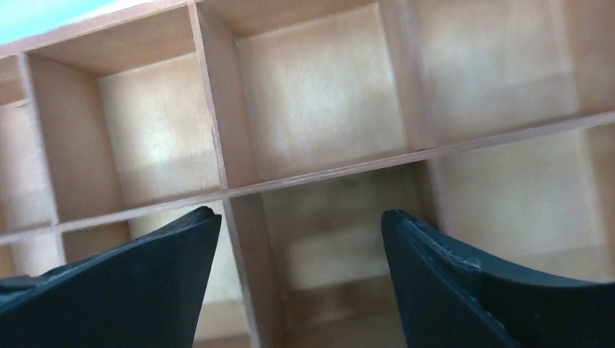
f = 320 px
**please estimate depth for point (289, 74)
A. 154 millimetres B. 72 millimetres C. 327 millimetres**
A

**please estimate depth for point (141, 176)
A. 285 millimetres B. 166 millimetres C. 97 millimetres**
B

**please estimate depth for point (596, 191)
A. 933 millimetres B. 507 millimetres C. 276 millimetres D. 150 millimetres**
D

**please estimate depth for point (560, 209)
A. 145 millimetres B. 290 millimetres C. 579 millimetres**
A

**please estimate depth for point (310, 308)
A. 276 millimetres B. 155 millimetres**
B

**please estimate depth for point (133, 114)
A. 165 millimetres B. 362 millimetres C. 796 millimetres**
A

